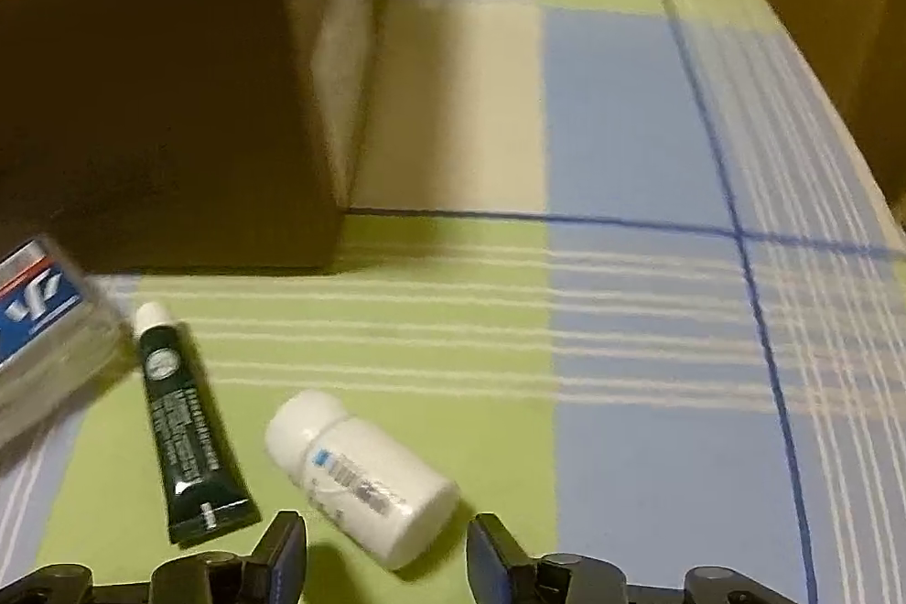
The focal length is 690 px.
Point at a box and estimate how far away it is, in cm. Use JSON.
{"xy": [120, 51], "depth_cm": 16.0}
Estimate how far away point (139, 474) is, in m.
0.19
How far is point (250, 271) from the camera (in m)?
0.24
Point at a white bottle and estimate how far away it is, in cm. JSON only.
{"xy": [384, 498], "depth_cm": 15.2}
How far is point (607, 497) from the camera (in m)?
0.18
